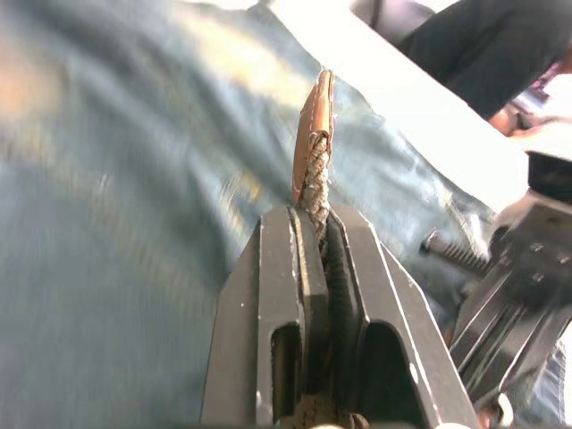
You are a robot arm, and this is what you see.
Q1. I'd like the distance from the camera to the spot at pixel (31,245).
a. 97 millimetres b. 144 millimetres
A1. b

Q2. I'd like the distance from the camera to the spot at pixel (197,40).
a. 207 millimetres b. 355 millimetres
A2. b

Q3. I'd like the distance from the camera to the spot at pixel (62,405).
a. 111 millimetres b. 78 millimetres
A3. a

